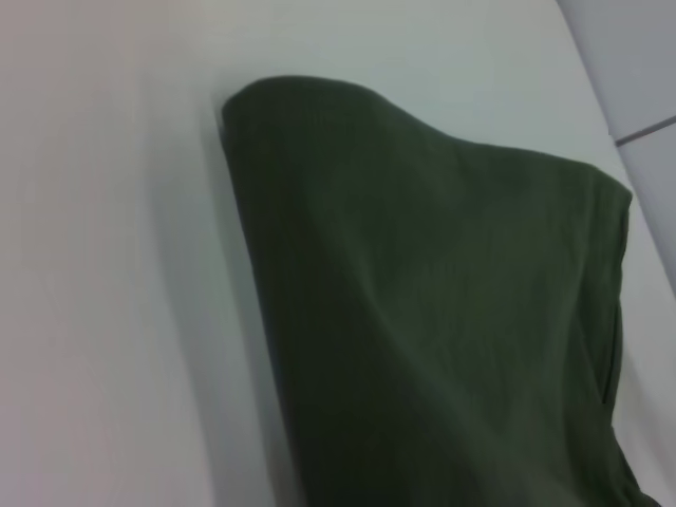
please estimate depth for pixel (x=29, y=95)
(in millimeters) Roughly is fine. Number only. 188
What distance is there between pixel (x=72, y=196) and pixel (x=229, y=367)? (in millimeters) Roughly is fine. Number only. 71
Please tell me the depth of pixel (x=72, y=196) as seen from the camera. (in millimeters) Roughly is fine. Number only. 187
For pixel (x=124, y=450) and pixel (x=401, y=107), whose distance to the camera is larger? pixel (x=401, y=107)
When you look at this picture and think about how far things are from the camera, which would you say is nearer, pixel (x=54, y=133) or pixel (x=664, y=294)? pixel (x=54, y=133)
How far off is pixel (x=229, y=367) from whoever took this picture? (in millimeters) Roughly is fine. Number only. 209
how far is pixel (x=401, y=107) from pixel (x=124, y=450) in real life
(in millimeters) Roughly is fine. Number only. 250
